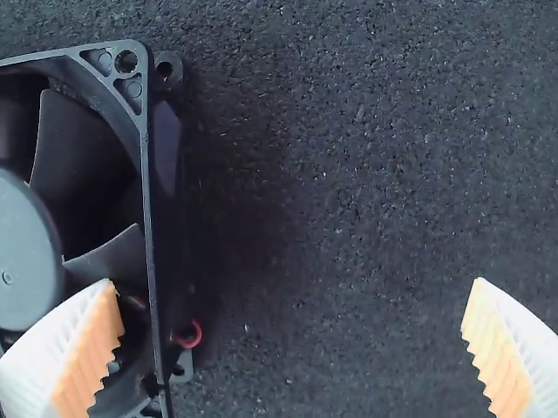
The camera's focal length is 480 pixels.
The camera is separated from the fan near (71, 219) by 10.1 centimeters.
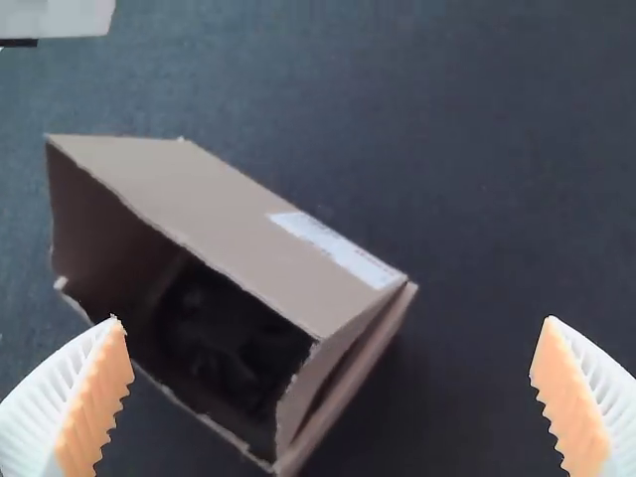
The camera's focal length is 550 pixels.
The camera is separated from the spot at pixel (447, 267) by 39.8 centimeters.
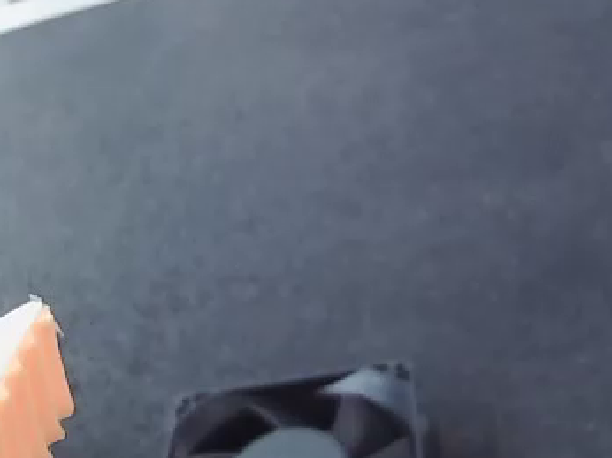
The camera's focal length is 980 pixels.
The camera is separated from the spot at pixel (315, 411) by 35.4 centimeters.
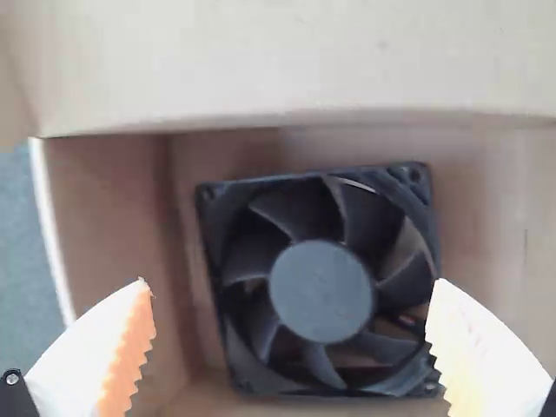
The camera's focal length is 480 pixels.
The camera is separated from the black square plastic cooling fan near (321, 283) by 19.1 centimeters.
